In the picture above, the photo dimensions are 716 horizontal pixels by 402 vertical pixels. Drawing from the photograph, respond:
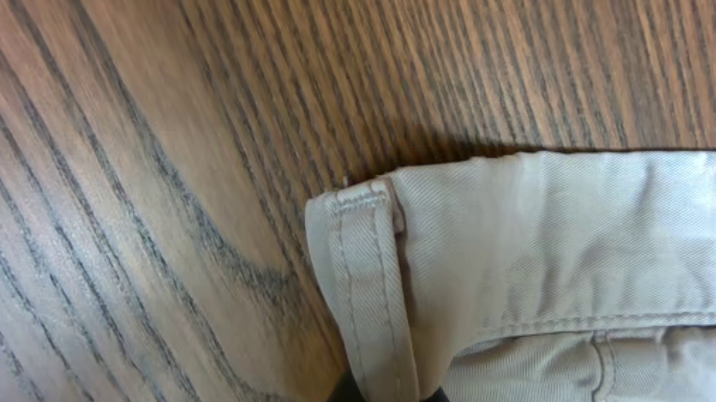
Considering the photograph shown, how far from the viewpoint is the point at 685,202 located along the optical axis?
0.346ft

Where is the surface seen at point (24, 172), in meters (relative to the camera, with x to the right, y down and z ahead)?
(-0.068, -0.006, 0.098)

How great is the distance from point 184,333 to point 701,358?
0.427ft

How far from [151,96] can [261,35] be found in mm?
26

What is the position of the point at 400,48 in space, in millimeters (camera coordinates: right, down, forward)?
(9, -32, 98)

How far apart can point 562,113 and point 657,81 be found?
23mm

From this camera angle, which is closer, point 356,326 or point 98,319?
point 356,326

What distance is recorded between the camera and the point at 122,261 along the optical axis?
0.331ft

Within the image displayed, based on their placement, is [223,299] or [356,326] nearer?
[356,326]

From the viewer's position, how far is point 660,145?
0.103 m

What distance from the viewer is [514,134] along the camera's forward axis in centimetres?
10.1

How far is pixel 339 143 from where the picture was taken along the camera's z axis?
0.328 ft

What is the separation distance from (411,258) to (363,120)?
0.032 metres

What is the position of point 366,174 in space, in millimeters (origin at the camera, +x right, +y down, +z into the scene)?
(2, -6, 101)

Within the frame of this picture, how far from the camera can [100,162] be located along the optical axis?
98mm

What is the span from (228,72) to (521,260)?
3.04 inches

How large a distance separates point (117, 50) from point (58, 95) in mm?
15

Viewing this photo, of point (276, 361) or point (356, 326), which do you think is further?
point (276, 361)

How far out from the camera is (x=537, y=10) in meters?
0.098

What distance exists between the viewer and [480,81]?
9.9cm

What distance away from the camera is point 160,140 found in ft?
0.322
